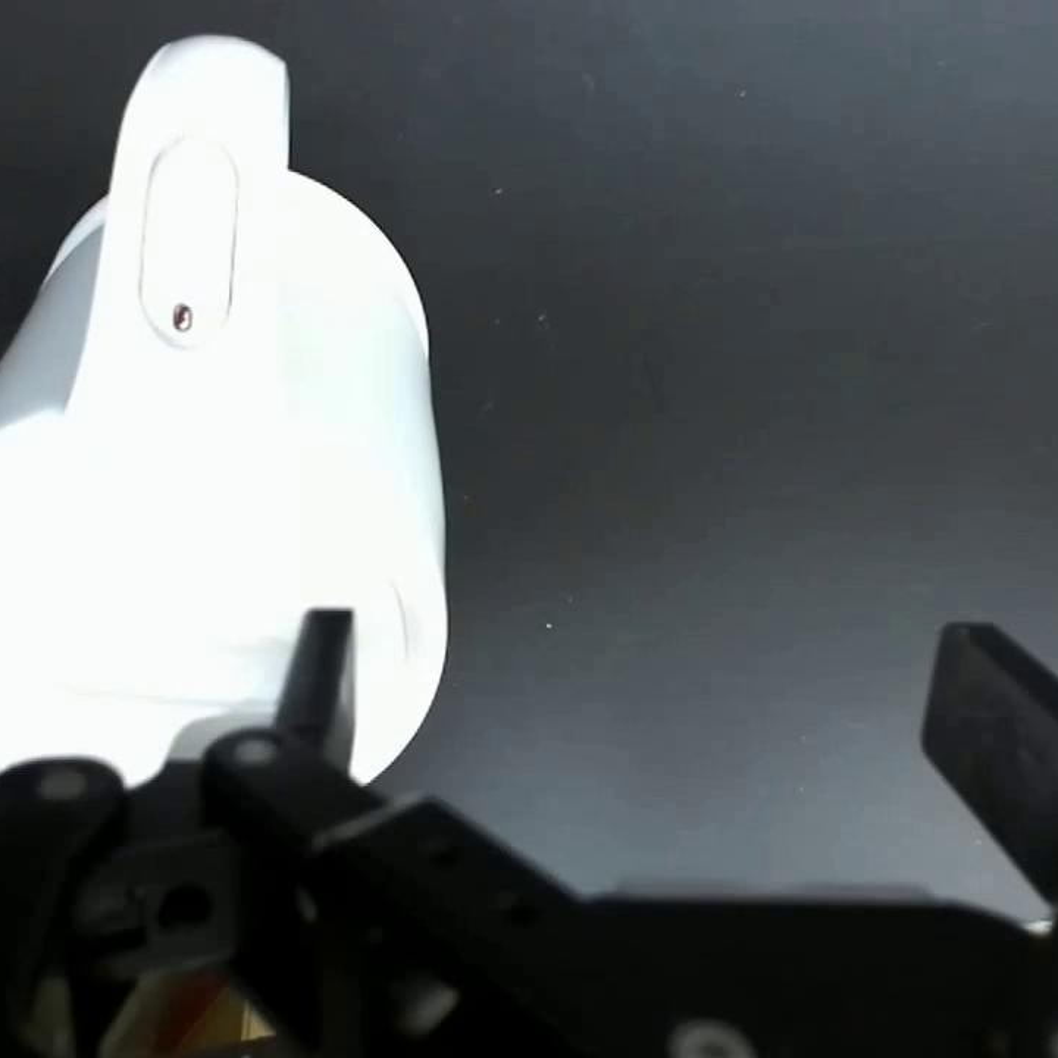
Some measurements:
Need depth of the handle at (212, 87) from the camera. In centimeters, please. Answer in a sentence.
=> Along the camera's viewing axis, the handle at (212, 87) is 21cm out.
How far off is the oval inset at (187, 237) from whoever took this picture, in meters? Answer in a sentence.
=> Seen from the camera, the oval inset at (187, 237) lies at a depth of 0.20m.
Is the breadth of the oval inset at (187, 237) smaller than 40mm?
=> Yes
